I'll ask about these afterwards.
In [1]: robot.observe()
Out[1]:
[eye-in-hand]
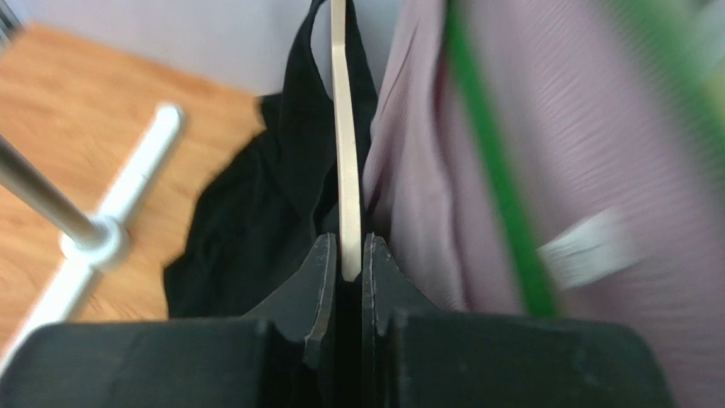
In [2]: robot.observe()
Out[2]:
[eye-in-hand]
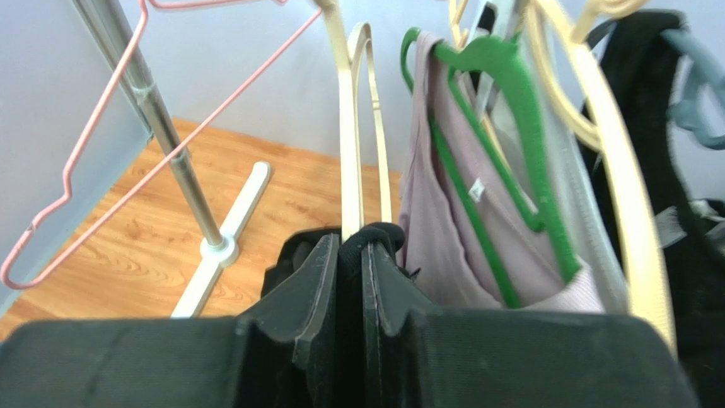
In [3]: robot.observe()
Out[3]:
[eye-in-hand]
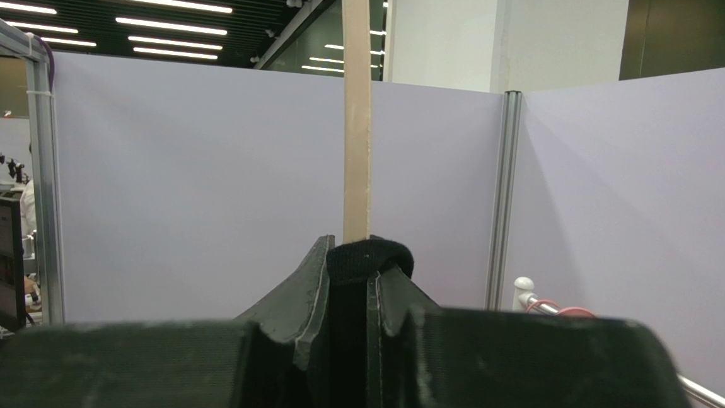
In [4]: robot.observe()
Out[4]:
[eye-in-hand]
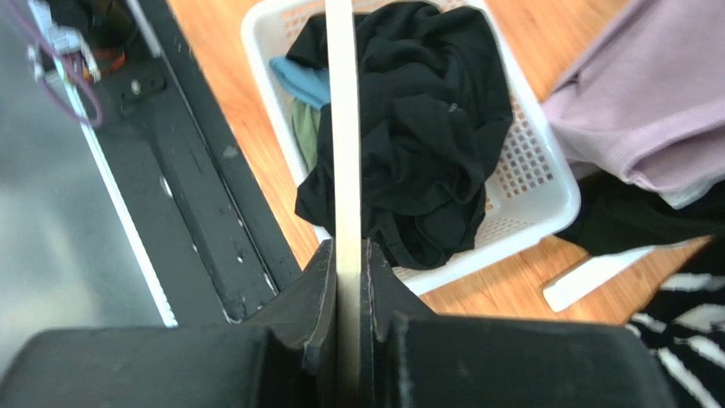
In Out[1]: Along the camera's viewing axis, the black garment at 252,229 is 44.8 centimetres out.
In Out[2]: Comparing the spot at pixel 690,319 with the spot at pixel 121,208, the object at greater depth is the spot at pixel 121,208.
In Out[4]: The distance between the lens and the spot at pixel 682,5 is 36.8 centimetres.
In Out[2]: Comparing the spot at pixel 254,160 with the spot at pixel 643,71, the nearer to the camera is the spot at pixel 643,71.
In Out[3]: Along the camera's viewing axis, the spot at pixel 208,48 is 417.6 centimetres out.
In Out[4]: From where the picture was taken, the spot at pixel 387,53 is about 38.9 centimetres away.
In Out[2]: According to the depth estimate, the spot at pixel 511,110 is 22.5 centimetres from the camera.
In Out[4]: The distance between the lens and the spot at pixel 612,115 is 42.1 centimetres.
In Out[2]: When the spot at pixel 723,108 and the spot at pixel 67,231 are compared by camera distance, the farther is the spot at pixel 67,231.
